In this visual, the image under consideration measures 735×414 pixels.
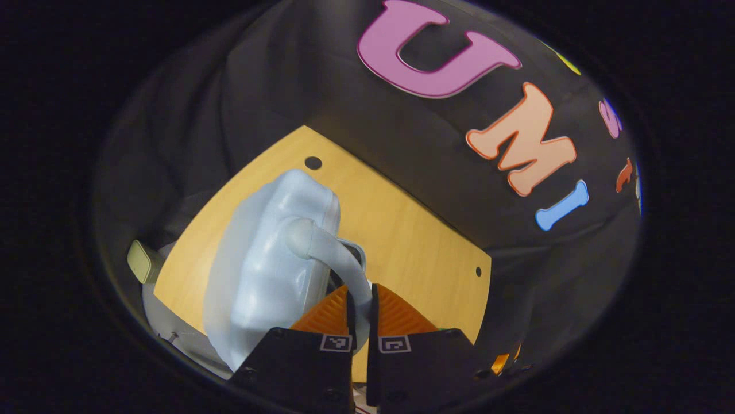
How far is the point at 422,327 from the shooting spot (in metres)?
0.076

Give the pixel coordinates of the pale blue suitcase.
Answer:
[261, 275]

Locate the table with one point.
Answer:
(402, 229)

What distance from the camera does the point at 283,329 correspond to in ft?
0.205

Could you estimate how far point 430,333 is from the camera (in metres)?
0.064

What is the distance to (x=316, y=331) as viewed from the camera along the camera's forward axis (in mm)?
72

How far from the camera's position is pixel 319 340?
6.0 cm
